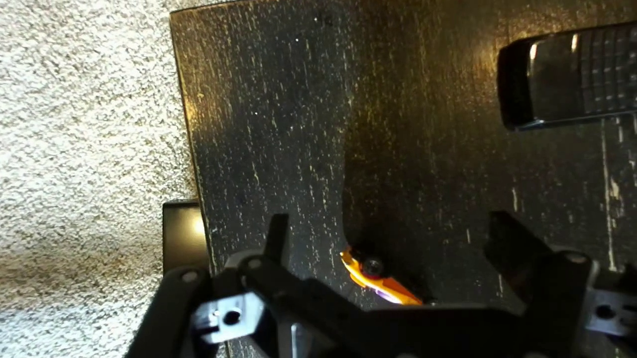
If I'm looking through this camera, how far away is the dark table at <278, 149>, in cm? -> 24.0 centimeters.
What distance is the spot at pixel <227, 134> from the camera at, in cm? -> 24.1 centimeters.
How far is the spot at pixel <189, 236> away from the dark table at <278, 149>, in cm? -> 36.9 centimeters.
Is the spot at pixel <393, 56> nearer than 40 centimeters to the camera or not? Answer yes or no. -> Yes.
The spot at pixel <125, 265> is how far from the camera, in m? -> 0.678 meters.
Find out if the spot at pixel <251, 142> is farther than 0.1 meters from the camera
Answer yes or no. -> Yes.
